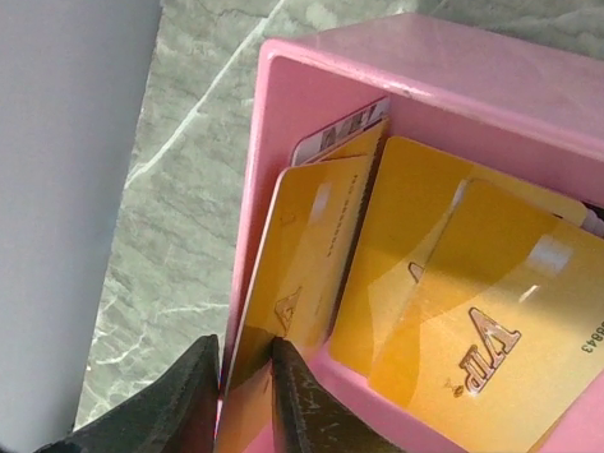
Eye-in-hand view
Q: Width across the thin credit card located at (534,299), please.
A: about 5.3 cm
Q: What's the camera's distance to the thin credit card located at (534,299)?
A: about 14.8 cm
